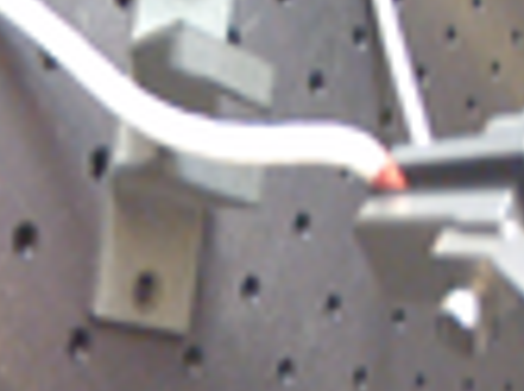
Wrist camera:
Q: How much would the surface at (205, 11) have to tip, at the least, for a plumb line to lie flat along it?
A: 88°
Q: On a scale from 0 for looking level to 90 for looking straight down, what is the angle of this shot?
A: 51°
